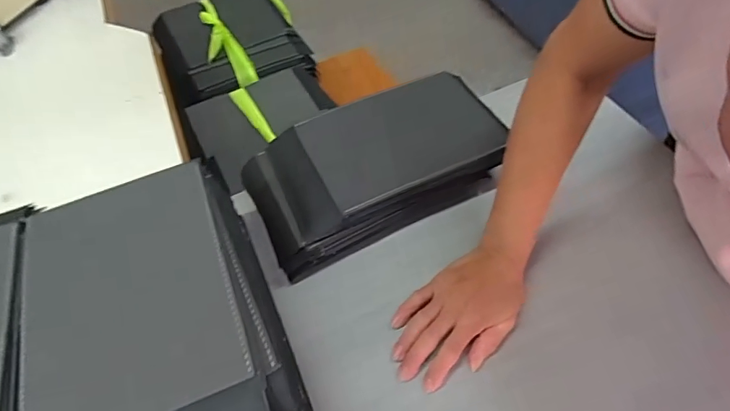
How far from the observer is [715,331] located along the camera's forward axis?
1.508ft

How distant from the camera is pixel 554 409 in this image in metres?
0.455

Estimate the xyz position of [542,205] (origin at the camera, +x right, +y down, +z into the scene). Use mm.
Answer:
(181, 0, 473)

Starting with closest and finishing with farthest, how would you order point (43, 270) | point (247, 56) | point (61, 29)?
point (43, 270), point (61, 29), point (247, 56)

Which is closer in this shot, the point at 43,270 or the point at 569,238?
the point at 43,270

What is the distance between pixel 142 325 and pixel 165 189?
13.2 centimetres

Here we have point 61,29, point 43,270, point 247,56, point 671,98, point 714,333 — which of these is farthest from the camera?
point 247,56

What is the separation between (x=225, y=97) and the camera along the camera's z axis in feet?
2.849

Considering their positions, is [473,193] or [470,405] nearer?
[470,405]

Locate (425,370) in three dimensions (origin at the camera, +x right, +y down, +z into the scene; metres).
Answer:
(0.061, 0.165, 0.466)

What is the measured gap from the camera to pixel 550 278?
529 millimetres

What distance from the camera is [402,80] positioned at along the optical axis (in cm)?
173.7

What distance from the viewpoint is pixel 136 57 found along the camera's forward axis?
0.713m

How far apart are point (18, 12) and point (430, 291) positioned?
0.789 m

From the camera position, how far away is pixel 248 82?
91.5 cm

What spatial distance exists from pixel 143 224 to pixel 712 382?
22.20 inches

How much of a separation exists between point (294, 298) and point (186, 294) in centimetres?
11.8

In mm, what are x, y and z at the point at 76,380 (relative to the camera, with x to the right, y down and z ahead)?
(-257, 156, 414)

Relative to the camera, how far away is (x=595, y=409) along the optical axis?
45.0 centimetres

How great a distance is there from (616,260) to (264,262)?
40.8cm

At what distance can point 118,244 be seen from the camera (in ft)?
1.465

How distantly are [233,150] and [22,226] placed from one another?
1.335ft

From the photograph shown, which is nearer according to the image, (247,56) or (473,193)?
(473,193)
